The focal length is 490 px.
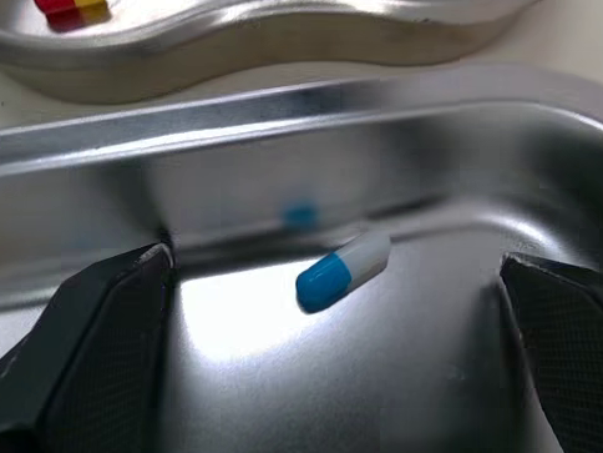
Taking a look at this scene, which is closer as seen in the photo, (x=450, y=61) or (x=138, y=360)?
(x=138, y=360)

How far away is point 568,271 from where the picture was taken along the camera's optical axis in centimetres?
8.1

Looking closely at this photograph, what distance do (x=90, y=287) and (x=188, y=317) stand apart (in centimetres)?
3.0

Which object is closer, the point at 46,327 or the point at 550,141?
the point at 46,327

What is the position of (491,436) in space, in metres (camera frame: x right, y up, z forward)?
(0.036, -0.040, 0.091)

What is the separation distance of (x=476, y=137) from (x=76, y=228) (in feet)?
0.268

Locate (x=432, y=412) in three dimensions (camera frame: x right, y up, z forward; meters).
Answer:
(0.025, -0.036, 0.093)

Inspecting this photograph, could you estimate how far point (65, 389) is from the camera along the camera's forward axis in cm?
5.7

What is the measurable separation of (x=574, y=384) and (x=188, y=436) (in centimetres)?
6.7

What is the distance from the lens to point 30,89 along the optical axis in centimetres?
12.6

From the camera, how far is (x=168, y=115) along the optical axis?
0.093 m

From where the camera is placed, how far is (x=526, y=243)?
0.107m

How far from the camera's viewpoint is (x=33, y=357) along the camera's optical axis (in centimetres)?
6.0

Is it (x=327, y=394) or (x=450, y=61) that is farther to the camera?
(x=450, y=61)

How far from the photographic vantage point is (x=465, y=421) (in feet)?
0.302

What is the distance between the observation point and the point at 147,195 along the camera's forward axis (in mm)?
94

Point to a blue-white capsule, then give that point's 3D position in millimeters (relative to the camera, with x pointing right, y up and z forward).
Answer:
(341, 267), at (8, -9, 101)
